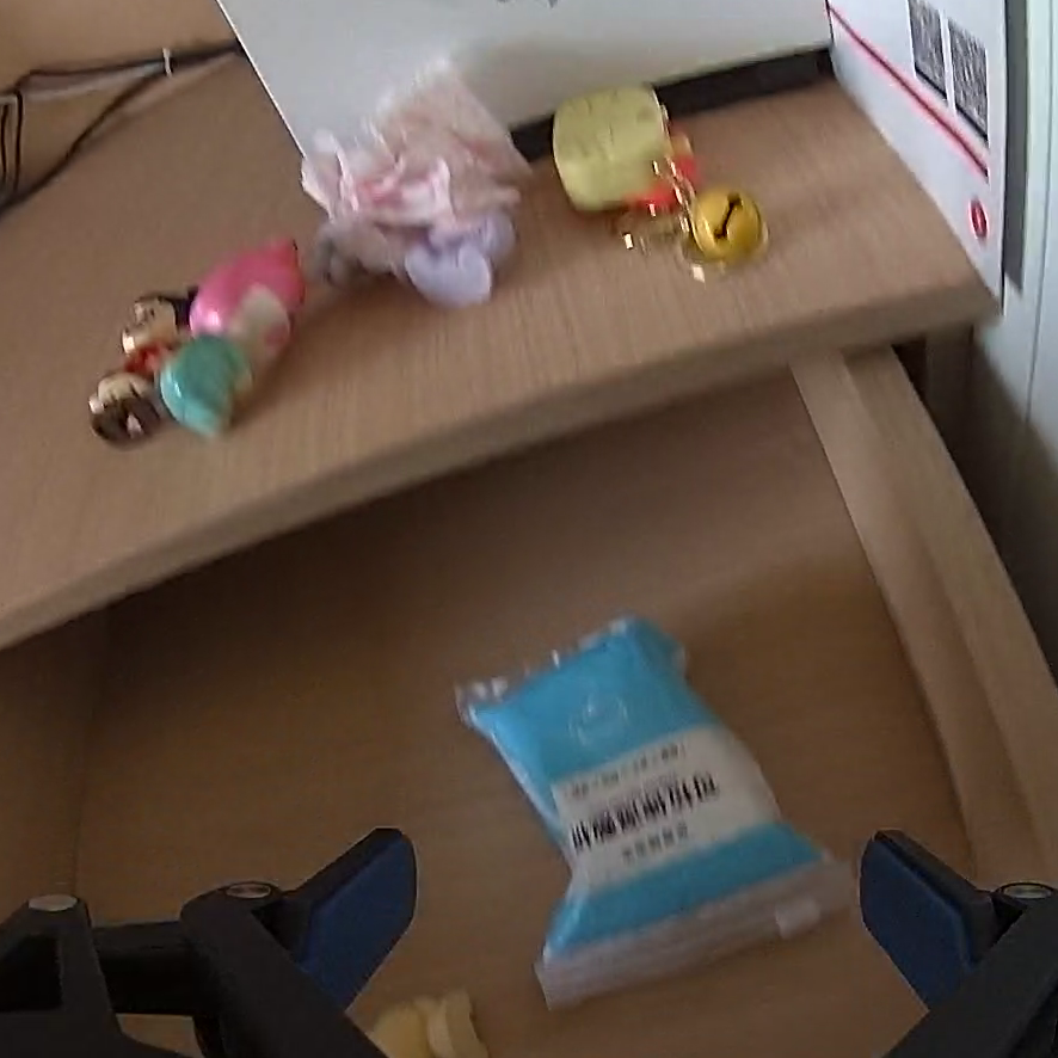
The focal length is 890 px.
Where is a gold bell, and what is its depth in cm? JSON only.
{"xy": [721, 222], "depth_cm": 24.9}
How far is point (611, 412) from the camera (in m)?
0.25
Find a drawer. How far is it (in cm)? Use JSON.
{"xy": [932, 570], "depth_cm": 22.7}
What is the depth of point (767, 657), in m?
0.32
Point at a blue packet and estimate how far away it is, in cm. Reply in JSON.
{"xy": [647, 819], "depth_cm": 26.1}
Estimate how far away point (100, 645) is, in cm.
41.1
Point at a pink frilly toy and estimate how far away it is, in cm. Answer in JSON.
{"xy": [414, 177], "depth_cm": 27.0}
